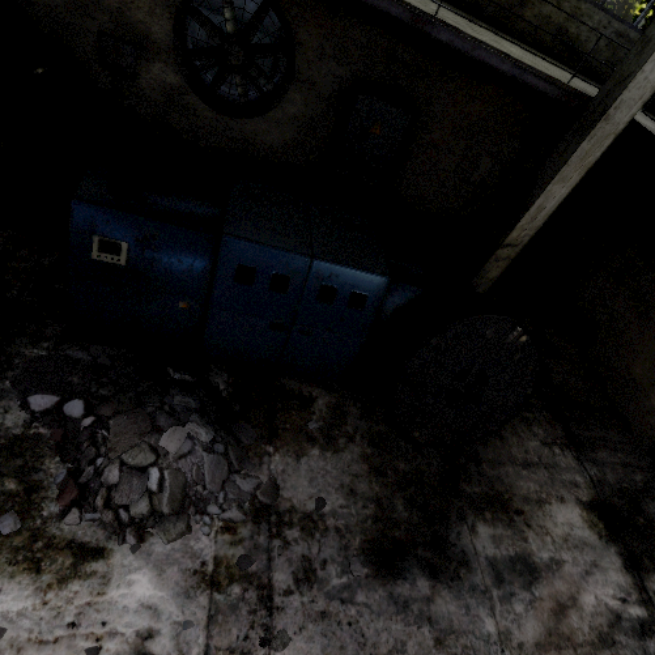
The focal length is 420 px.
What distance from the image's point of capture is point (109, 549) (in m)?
3.87

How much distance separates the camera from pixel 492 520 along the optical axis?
5608 mm

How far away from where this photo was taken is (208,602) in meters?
3.85

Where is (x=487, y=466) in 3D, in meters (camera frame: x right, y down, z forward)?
(2.46, 2.16, 6.26)

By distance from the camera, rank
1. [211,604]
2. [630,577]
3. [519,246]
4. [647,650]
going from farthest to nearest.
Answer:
[519,246] → [630,577] → [647,650] → [211,604]

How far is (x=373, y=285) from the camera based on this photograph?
5.39 m

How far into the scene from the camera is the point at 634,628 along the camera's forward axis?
17.2ft

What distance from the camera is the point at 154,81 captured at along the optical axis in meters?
8.46

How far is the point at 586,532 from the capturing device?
6.05 meters

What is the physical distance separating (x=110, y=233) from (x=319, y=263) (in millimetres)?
2298

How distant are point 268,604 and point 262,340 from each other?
3.02 meters

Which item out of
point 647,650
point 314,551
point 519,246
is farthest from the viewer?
point 519,246

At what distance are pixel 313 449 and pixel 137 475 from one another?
7.04 feet

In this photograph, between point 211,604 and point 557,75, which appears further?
point 557,75

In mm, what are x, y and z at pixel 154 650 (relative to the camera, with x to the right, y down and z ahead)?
(-1510, 2838, 3468)

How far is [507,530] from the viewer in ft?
18.4

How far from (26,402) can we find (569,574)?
281 inches

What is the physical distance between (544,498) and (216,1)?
1359 centimetres

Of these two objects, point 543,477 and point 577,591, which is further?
point 543,477

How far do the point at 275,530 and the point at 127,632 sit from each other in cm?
161

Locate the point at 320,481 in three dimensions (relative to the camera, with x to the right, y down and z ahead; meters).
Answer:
(-0.08, 1.96, 5.12)

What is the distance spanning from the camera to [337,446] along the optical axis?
5563 millimetres

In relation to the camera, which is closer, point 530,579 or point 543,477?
point 530,579
